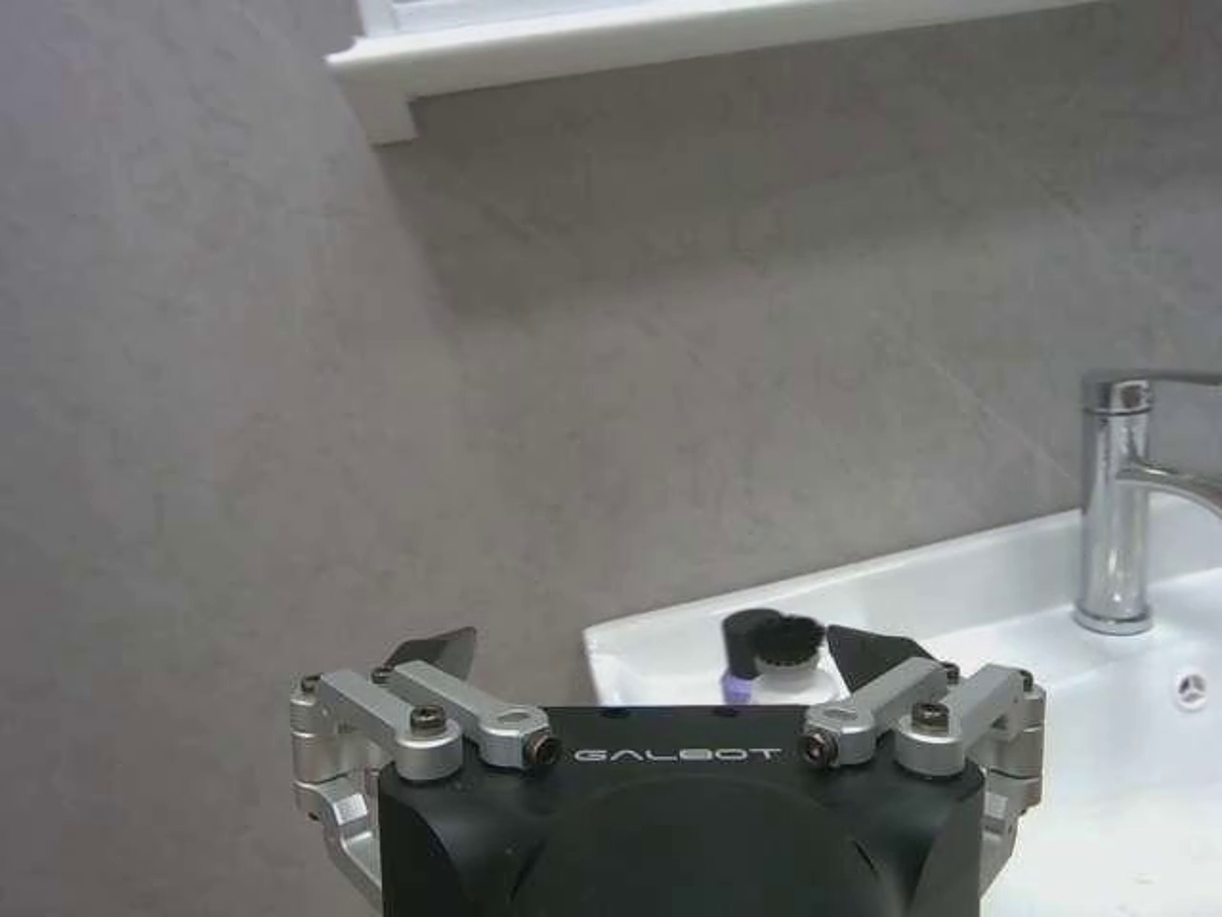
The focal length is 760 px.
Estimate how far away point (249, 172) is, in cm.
48.9
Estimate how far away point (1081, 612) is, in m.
0.563
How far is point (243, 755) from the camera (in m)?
0.544
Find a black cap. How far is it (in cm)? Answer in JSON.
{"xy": [787, 640], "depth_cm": 31.4}
